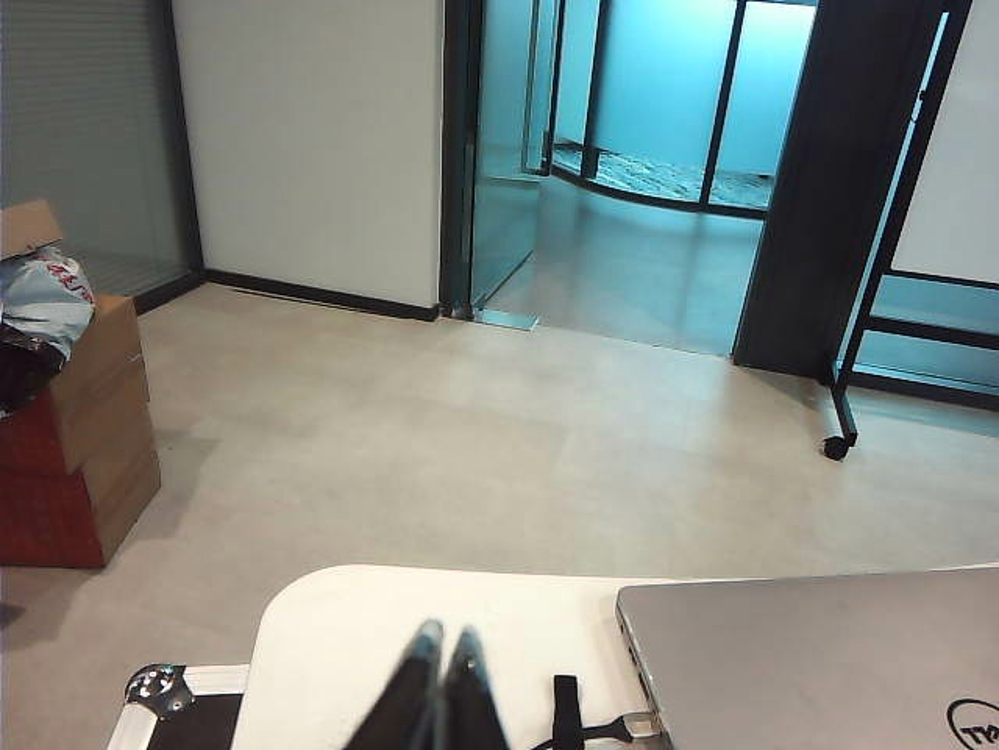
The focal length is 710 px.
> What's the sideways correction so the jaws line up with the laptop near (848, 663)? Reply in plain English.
Maybe 189 millimetres to the right.
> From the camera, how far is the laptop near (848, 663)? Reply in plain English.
About 385 millimetres.
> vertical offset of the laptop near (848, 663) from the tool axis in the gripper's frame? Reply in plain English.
Target offset 243 millimetres down.
